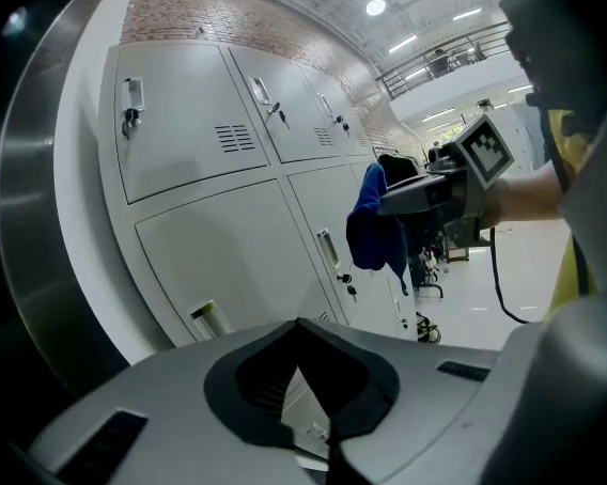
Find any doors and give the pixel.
x=214, y=254
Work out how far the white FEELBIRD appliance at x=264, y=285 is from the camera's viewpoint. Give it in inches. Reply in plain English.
There isn't a white FEELBIRD appliance in this view.
